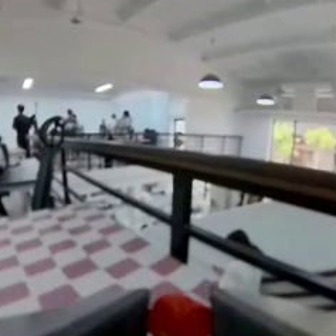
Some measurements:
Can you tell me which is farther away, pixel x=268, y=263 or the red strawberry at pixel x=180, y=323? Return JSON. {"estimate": "pixel x=268, y=263"}
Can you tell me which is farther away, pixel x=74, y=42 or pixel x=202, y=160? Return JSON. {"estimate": "pixel x=74, y=42"}
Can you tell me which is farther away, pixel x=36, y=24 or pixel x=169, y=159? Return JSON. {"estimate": "pixel x=36, y=24"}
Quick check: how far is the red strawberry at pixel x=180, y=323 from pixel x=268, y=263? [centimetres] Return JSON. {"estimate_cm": 43.4}
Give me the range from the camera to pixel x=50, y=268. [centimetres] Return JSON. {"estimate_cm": 47.7}
